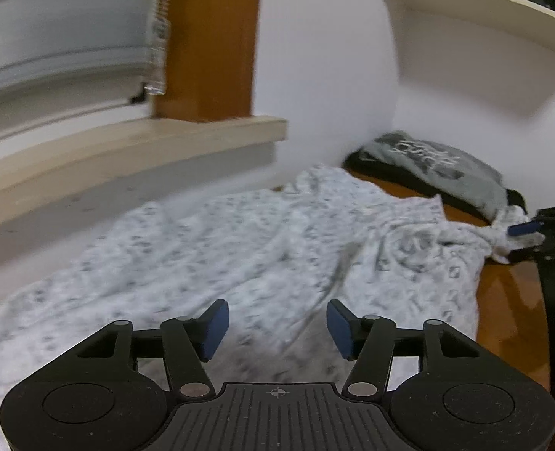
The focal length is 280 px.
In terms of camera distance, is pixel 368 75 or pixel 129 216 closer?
pixel 129 216

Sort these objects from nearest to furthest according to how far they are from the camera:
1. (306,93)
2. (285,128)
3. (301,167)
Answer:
1. (285,128)
2. (306,93)
3. (301,167)

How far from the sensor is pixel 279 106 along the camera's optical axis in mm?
382

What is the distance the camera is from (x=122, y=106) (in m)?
0.30

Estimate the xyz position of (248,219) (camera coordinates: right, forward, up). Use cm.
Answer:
(-3.0, 29.7, 0.6)

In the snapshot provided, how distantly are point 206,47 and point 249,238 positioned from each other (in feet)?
0.69

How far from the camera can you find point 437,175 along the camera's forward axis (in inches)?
19.72

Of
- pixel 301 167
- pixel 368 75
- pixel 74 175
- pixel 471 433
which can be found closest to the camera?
pixel 471 433

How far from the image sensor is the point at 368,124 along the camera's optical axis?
2.045 ft

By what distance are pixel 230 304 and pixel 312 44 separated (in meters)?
0.39

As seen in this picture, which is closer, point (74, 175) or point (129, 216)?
point (74, 175)

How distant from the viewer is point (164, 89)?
29.2 centimetres

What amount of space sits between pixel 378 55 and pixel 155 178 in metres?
0.56

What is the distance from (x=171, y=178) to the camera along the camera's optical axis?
11.75 inches

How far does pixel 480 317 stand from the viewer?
0.701 feet

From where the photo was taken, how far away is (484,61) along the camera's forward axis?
51.9cm

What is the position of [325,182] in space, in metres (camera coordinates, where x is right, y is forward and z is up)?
(0.070, 0.414, 0.064)

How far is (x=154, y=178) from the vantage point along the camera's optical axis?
28.1cm

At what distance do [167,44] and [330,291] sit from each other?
1.030 feet

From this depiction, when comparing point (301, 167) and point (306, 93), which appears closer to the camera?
point (306, 93)

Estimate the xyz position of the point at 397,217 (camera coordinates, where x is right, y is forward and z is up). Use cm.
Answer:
(15.6, 35.4, 1.1)

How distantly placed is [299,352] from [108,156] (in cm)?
20.9

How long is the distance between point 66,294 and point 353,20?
595 mm
